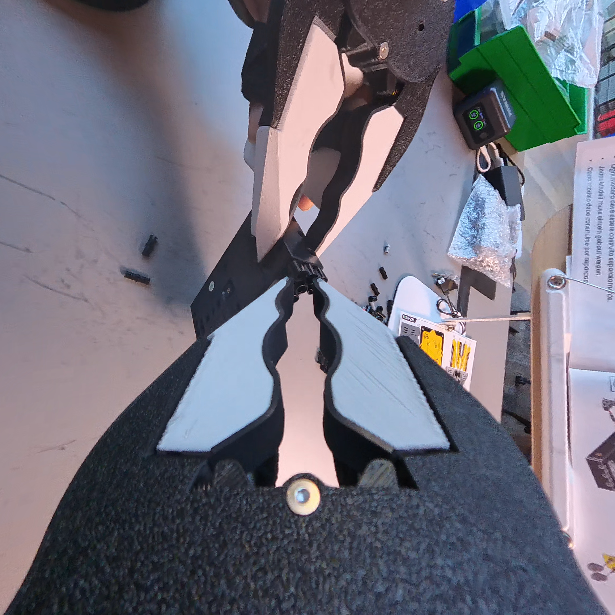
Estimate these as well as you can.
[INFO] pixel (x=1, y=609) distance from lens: 16.5 cm
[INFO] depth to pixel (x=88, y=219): 19.8 cm
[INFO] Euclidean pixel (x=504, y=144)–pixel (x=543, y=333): 51.1 cm
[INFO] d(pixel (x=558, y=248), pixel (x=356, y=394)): 27.4 cm
